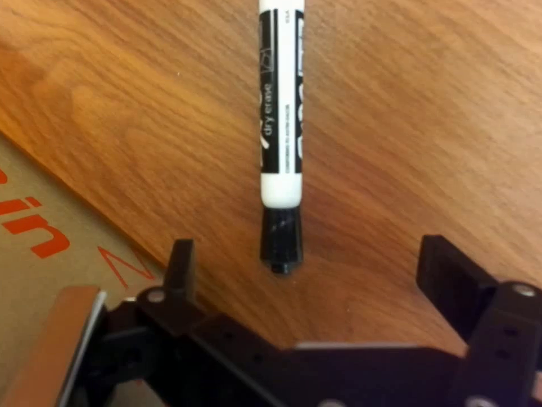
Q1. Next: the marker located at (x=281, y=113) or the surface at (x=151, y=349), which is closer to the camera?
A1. the surface at (x=151, y=349)

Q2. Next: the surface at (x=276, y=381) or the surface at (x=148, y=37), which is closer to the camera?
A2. the surface at (x=276, y=381)

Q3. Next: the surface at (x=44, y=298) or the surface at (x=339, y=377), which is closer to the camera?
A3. the surface at (x=339, y=377)

